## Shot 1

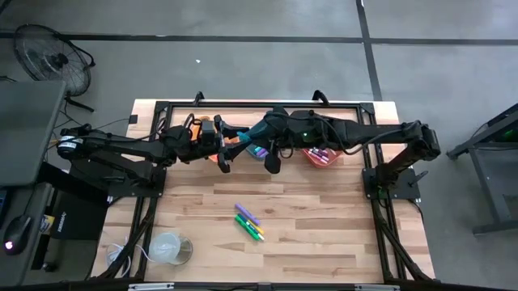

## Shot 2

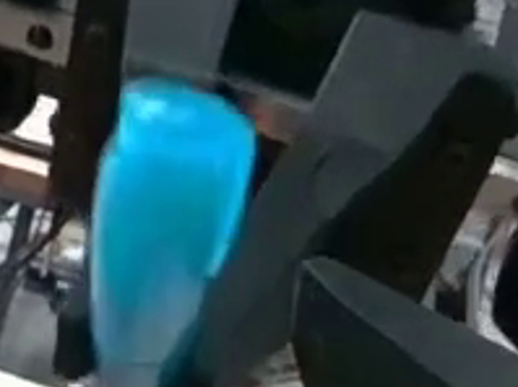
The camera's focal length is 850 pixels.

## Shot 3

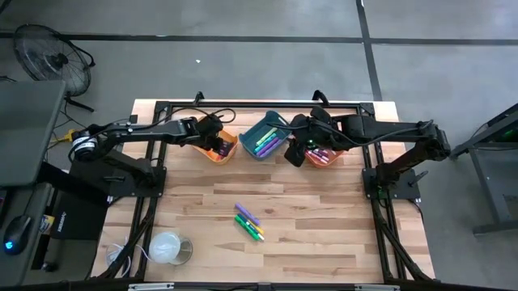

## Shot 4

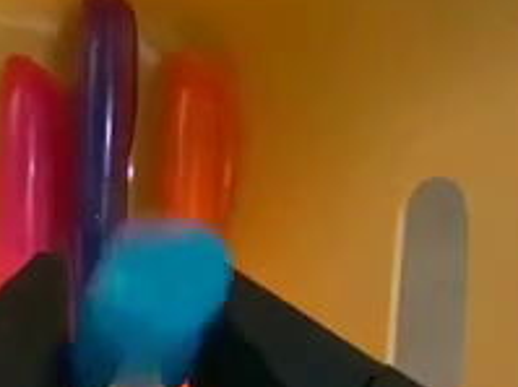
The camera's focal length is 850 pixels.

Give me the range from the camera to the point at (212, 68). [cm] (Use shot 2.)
Approximately 14.6cm
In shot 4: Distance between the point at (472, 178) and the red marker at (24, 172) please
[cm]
Approximately 7.7cm
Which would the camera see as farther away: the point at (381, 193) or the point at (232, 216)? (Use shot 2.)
The point at (381, 193)
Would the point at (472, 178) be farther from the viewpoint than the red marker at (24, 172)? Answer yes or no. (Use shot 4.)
No
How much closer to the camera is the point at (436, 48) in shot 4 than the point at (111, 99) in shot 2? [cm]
2.6cm
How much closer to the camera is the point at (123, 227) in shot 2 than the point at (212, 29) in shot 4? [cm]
8.9cm
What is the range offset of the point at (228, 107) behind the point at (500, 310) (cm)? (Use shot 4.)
Approximately 5.0cm
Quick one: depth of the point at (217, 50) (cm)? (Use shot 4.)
Approximately 17.2cm
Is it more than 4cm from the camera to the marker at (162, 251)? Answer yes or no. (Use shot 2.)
Yes
